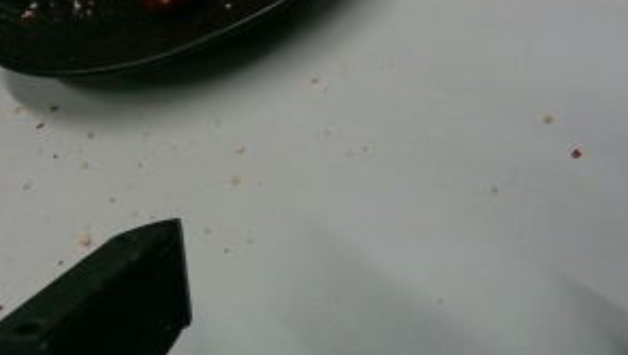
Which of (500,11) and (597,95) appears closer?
(597,95)

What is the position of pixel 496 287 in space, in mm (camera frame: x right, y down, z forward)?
(46, 28, 112)

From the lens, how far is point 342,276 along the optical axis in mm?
127

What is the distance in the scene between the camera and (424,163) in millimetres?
142

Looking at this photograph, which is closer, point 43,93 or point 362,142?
point 362,142

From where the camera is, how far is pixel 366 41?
0.185 m

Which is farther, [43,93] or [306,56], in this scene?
[43,93]

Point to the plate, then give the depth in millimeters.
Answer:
(77, 45), 209 millimeters

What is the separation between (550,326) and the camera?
0.103m

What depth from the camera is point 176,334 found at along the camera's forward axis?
3.42 inches

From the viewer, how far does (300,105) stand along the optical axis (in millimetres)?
173

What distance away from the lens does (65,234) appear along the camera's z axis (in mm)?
168

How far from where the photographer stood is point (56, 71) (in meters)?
0.188

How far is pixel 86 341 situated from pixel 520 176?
113 mm

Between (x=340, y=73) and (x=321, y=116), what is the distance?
22mm

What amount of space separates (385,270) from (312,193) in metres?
0.036

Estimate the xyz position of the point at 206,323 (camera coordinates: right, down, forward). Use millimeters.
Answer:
(-29, 41, 132)

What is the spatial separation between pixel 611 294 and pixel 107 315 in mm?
106
